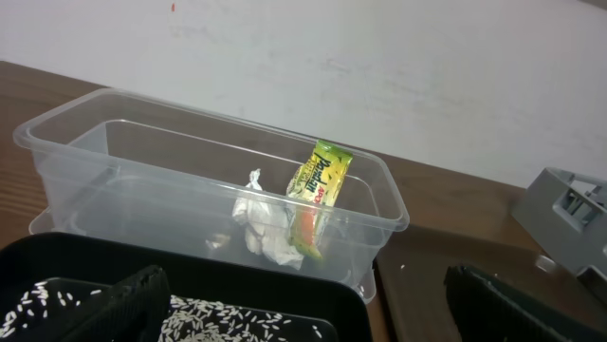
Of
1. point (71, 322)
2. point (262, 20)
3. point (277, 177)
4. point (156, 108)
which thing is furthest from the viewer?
point (262, 20)

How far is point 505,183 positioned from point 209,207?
0.68m

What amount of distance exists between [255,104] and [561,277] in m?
0.55

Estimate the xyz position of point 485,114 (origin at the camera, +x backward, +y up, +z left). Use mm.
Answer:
(-600, 111, -351)

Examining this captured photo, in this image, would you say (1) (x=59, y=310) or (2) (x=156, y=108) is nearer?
(1) (x=59, y=310)

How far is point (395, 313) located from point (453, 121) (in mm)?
439

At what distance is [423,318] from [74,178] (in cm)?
33.4

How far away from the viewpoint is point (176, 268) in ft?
0.82

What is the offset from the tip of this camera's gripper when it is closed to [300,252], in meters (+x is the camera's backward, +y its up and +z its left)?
(-0.175, -0.037, 0.004)

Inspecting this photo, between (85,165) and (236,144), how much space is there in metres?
0.16

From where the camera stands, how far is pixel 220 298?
0.26m

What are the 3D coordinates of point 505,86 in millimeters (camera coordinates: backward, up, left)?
(-573, 158, -374)

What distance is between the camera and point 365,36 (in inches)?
20.85

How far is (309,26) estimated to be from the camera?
1.708ft

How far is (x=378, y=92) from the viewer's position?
57.7 cm

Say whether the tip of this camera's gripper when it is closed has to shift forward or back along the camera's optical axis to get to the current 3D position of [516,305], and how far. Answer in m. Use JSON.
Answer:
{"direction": "back", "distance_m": 0.029}

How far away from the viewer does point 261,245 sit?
10.46 inches

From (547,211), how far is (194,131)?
1.796 ft

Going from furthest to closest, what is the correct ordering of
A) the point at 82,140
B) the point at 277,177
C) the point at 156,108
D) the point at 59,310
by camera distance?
the point at 277,177 > the point at 156,108 > the point at 82,140 > the point at 59,310

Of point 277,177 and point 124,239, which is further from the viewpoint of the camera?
point 277,177

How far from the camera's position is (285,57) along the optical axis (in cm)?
54.5

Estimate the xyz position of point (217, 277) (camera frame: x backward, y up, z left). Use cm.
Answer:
(-25.8, -8.9, 7.4)

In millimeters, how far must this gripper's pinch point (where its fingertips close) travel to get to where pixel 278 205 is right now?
148

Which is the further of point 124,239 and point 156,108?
point 156,108

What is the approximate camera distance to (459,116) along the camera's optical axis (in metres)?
0.60

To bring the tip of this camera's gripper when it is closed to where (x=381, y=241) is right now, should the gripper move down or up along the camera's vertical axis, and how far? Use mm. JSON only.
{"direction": "down", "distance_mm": 27}

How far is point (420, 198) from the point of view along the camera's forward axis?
1.710ft
